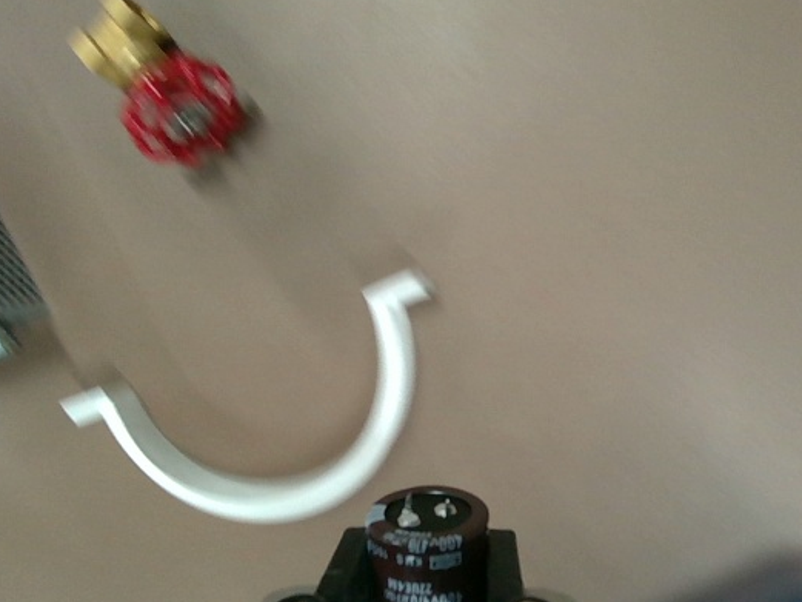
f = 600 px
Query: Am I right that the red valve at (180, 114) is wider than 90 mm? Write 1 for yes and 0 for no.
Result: 0
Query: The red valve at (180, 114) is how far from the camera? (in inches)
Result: 10.0 in
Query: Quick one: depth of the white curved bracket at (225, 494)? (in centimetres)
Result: 31.4 cm
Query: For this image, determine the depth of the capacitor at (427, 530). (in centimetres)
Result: 14.0 cm
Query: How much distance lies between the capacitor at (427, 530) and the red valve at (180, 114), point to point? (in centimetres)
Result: 21.7 cm
